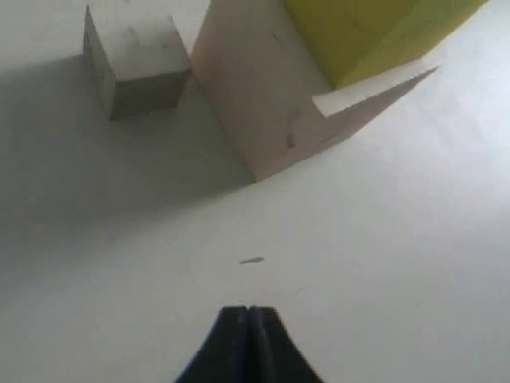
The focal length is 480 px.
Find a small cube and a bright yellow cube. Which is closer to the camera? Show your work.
Small cube: pixel (134, 49), depth ~ 22.3 cm
Bright yellow cube: pixel (357, 39), depth ~ 18.2 cm
Depths: 18.2 < 22.3
Answer: bright yellow cube
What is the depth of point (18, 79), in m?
0.240
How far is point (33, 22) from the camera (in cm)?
25.1
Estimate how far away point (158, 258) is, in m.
0.239
